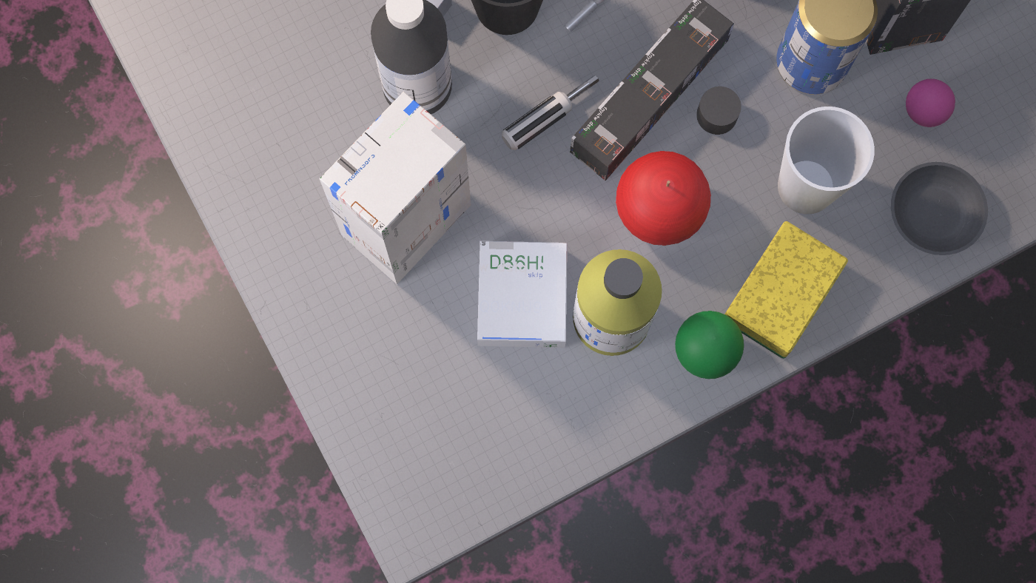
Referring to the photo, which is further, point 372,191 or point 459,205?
point 459,205

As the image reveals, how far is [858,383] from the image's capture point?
2185 mm

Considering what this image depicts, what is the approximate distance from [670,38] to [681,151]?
101 mm

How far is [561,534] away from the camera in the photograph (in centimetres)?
213.5

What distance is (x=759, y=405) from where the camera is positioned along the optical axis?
2.18m

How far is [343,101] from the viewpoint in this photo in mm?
1423

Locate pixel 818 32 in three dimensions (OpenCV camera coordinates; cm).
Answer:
(24.9, -21.5, 131.0)

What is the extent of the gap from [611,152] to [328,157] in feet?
0.83

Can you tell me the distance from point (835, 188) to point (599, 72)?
25.8cm

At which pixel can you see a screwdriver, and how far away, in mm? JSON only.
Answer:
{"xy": [542, 116], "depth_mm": 1397}

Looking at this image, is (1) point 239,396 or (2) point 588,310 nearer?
(2) point 588,310

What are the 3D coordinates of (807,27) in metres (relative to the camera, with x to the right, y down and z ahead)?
(0.241, -0.220, 1.314)

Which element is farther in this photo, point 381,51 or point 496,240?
point 496,240

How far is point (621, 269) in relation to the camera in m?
1.24

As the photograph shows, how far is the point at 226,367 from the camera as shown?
2.19 metres

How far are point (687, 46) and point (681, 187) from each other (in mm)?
144

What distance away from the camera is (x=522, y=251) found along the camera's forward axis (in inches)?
53.64

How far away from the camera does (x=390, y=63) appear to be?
4.277ft
